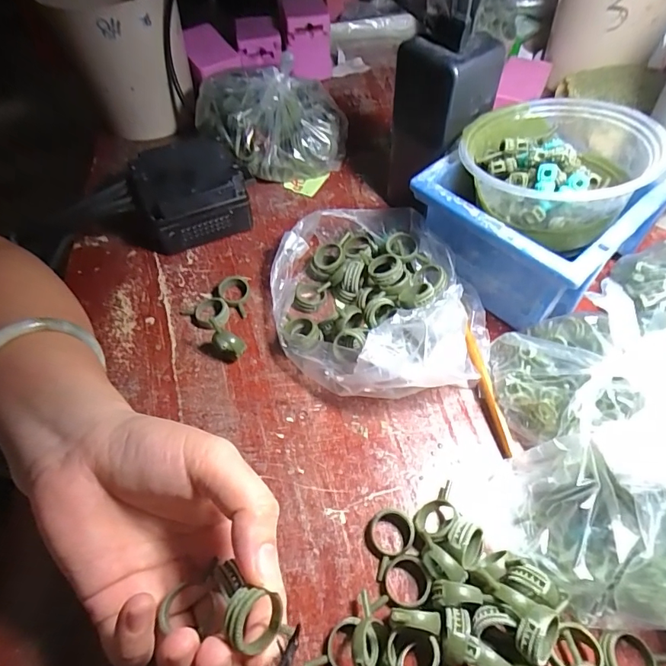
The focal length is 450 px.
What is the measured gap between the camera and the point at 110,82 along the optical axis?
40.5cm

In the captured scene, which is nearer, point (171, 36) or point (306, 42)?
point (171, 36)

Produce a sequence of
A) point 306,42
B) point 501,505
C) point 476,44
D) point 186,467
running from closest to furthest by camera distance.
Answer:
point 186,467
point 501,505
point 476,44
point 306,42

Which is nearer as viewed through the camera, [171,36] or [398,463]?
[398,463]

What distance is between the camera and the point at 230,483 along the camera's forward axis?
0.189m

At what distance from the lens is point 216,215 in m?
0.357

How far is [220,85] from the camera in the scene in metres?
0.406

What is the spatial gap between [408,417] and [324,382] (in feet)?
0.186

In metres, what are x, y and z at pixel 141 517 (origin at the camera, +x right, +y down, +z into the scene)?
(-0.089, 0.086, 0.210)

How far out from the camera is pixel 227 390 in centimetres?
30.0

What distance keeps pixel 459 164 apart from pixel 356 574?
0.837 ft

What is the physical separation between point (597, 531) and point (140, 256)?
35.7 centimetres

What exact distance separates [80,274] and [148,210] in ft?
0.266

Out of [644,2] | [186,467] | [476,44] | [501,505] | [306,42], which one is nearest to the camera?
[186,467]

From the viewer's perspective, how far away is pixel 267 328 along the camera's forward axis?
327 millimetres

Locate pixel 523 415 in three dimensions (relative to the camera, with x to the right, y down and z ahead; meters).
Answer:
(0.113, 0.049, 0.268)

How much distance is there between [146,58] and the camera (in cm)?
39.7

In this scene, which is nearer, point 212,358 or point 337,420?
point 337,420

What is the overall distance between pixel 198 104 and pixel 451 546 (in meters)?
0.409

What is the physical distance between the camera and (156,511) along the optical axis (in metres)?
0.209

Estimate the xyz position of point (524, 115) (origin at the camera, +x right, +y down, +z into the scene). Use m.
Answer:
(0.133, -0.151, 0.314)

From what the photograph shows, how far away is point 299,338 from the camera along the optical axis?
0.296 metres

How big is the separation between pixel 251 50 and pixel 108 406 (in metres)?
0.426
